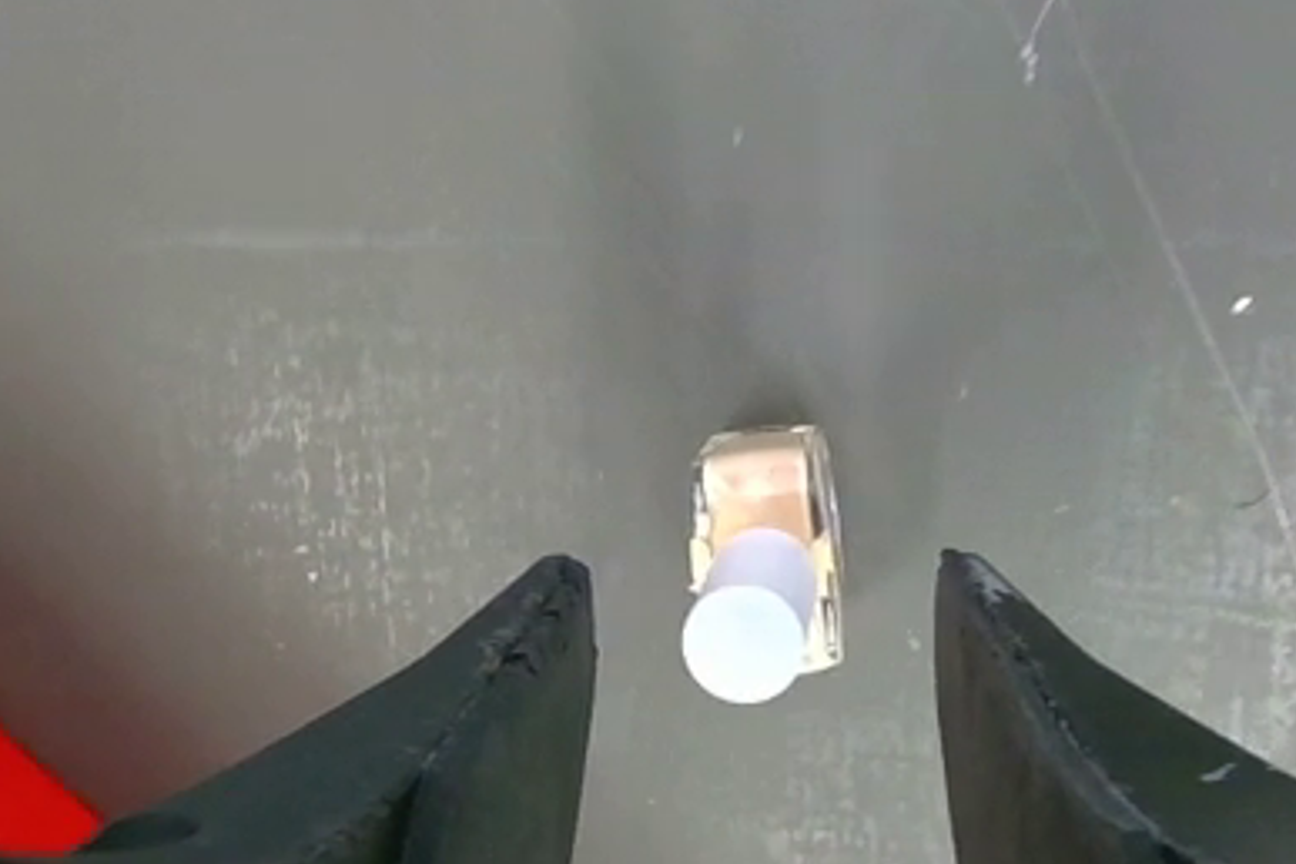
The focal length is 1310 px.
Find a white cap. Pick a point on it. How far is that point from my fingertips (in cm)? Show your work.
Where the fingertips would meet: pixel (758, 586), depth: about 14.9 cm
White cap: pixel (745, 634), depth: about 16.1 cm
Ahead = object depth - fingertip depth = 16.1 - 14.9 = 1.2 cm
Right of the fingertips: about -0.2 cm
Down from the fingertips: about 0.8 cm
Total distance = sqrt(ahead^2 + right^2 + down^2) = sqrt(1.2^2 + (-0.2)^2 + 0.8^2) = 1.5 cm
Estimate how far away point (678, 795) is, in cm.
23.7
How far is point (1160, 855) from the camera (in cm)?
7.0
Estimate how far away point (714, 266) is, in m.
0.221
